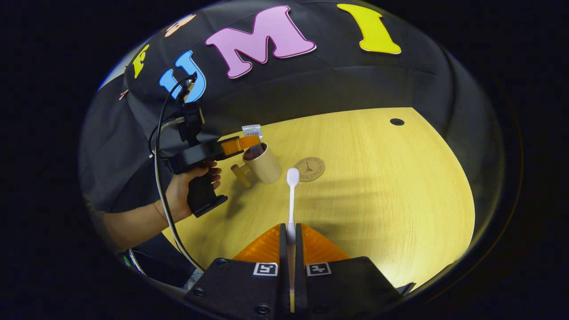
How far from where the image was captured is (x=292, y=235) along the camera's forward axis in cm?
12.1

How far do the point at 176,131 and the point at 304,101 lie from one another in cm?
85.6

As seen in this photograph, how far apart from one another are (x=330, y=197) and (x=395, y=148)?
0.776 ft

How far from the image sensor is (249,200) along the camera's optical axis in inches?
14.44

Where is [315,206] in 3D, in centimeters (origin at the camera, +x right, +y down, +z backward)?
(6.4, 10.0, -28.2)

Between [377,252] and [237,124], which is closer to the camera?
[377,252]

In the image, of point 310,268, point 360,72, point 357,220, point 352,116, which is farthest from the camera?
point 352,116

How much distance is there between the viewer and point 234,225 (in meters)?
0.315

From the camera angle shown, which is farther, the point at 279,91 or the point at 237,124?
the point at 237,124

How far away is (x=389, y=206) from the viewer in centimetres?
20.8

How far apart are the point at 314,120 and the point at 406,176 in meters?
0.438

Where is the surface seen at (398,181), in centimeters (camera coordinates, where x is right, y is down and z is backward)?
(24.5, 4.2, -23.3)

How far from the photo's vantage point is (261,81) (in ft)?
1.510

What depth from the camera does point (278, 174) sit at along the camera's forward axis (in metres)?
0.386

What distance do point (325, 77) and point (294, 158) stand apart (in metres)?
0.352

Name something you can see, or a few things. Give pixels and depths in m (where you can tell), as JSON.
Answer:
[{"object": "toothbrush", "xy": [292, 196]}, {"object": "desktop", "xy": [377, 186], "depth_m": 0.251}, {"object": "coaster", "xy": [310, 168], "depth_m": 0.372}]

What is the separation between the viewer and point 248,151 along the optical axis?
355mm

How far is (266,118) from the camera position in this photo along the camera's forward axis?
63.5cm
